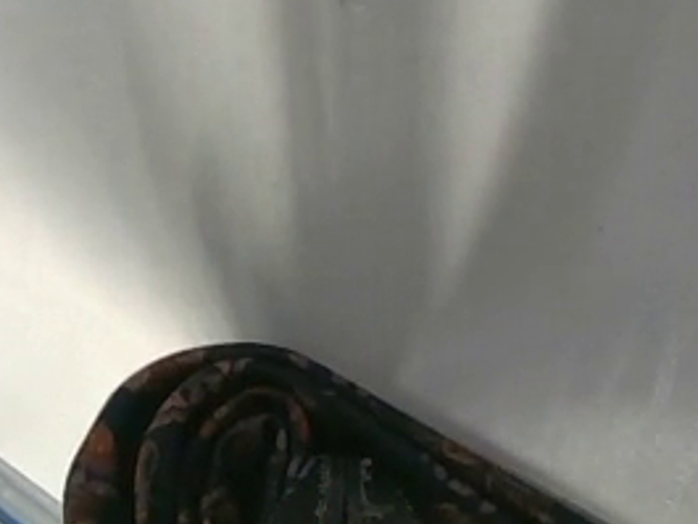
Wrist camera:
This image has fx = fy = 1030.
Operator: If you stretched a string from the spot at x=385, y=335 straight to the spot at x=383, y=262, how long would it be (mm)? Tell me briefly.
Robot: The straight-line distance between the spot at x=385, y=335 and the spot at x=383, y=262 is 15 millimetres.
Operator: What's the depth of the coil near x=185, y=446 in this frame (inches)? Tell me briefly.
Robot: The range from the camera to the coil near x=185, y=446 is 6.0 inches.
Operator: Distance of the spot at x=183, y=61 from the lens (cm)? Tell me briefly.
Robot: From the viewpoint of this photo, the spot at x=183, y=61 is 12.4 centimetres away.
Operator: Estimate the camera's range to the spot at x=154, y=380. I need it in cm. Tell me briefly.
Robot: Looking through the camera, the spot at x=154, y=380 is about 15.2 centimetres away.
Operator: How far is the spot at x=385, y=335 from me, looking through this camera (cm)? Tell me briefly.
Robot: The camera is separated from the spot at x=385, y=335 by 13.6 centimetres.
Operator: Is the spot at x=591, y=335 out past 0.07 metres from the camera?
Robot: yep
